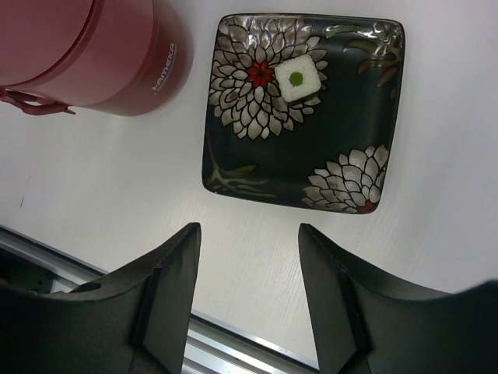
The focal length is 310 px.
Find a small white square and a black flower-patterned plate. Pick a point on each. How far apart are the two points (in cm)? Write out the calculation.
Small white square: at (296, 74), depth ≈ 30.4 cm
Black flower-patterned plate: at (315, 153), depth ≈ 32.9 cm
Gap in the image plane ≈ 8.0 cm
Depth gap = 32.9 - 30.4 = 2.5 cm
Straight-line distance = sqrt(gap in the image plane^2 + depth gap^2) = sqrt(8.0^2 + 2.5^2) = 8.4 cm
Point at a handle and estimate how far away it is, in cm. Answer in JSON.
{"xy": [49, 107], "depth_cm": 26.4}
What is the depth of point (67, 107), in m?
0.28
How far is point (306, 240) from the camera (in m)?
0.14
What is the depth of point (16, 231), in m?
0.42
